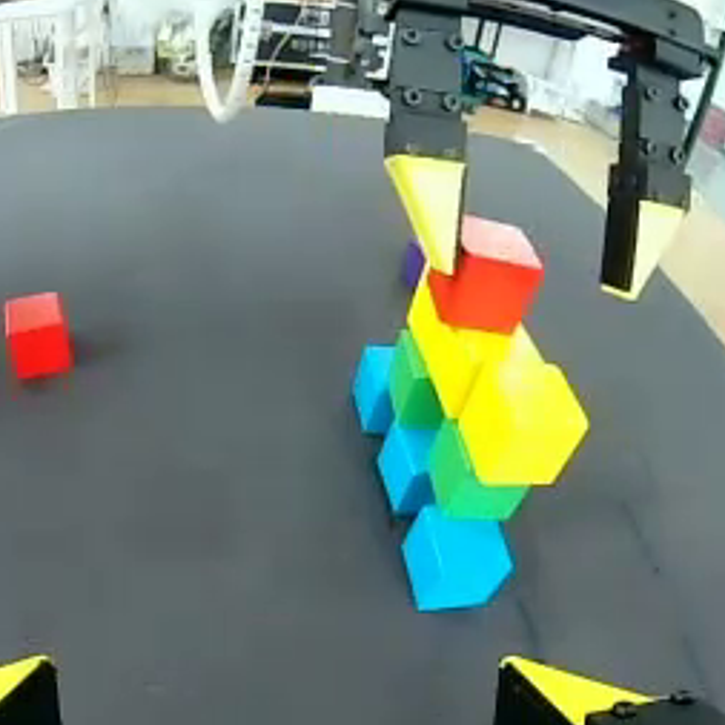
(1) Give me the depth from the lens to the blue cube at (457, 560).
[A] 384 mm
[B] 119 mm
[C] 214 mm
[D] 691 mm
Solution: C
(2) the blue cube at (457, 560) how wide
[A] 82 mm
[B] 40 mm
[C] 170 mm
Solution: B
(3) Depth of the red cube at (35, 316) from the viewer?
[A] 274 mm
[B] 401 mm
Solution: A
